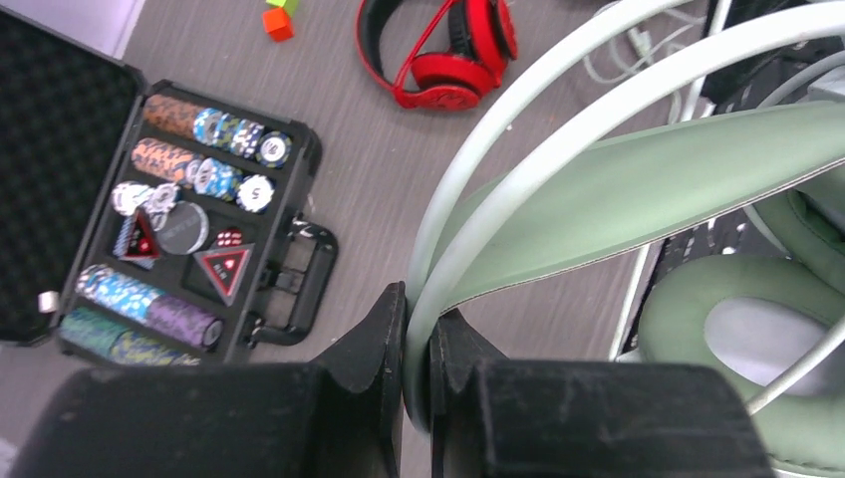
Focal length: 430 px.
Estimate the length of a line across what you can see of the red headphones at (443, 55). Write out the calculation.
Actual size ≈ 16.9 cm
Edge pixels: (360, 55), (516, 55)
Apparent size = 516 - 360 = 156 px
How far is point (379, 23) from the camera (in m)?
0.496
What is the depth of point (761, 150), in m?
0.111
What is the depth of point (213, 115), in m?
0.469
